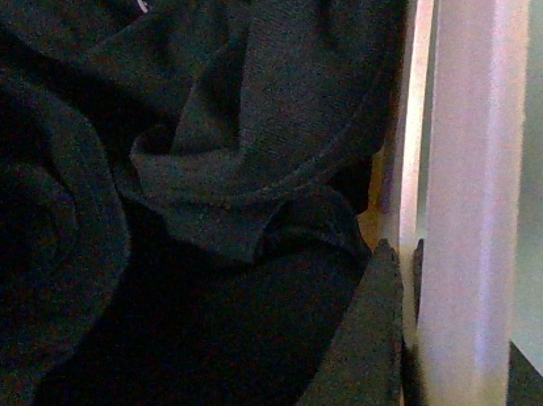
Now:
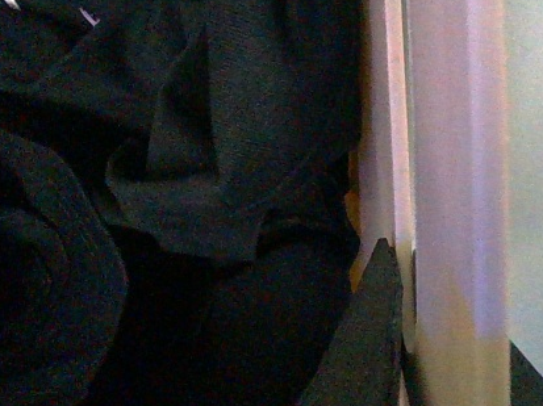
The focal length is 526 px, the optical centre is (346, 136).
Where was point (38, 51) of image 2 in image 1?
[91, 28]
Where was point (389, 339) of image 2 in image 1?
on the gripper
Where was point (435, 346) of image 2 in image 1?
on the gripper
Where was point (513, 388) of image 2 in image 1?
on the gripper
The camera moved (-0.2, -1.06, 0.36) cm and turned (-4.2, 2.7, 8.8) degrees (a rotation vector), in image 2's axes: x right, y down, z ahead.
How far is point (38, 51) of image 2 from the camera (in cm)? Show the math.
In image 1: (91, 28)
Lens distortion: small
Without the rotation = (91, 28) rotated by (4.2, -2.7, -8.8) degrees = (38, 28)
Parallax in y = 28 - 51 = -23 px
Pixels from centre = 28 - 136 = -108 px
Depth = (focal length * move down - pixels from centre * move ahead) / parallax = (526 * (-1.06) - (-108) * 0.36) / (-23) = (-557.56 - (-38.88)) / (-23) = -518.68 / (-23) = 22.6 cm
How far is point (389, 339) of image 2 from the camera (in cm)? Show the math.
In image 1: it moves with the camera, so can't triangulate
Depth: about 7.1 cm
